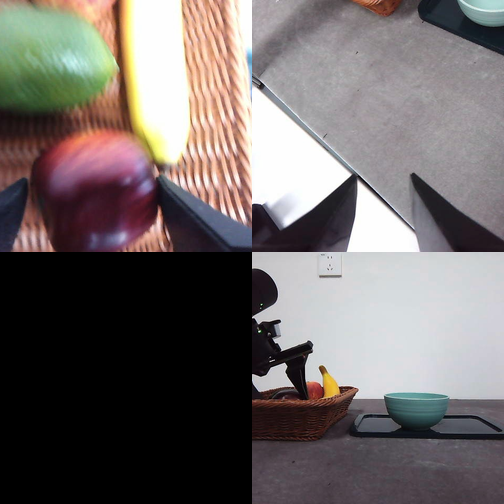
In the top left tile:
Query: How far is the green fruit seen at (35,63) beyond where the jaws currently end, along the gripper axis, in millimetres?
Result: 10 millimetres
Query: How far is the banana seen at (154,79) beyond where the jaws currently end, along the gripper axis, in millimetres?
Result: 44 millimetres
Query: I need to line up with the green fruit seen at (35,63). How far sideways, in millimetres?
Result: Left 28 millimetres
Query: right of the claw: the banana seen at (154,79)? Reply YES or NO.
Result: YES
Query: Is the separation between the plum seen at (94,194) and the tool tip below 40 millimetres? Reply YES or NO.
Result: YES
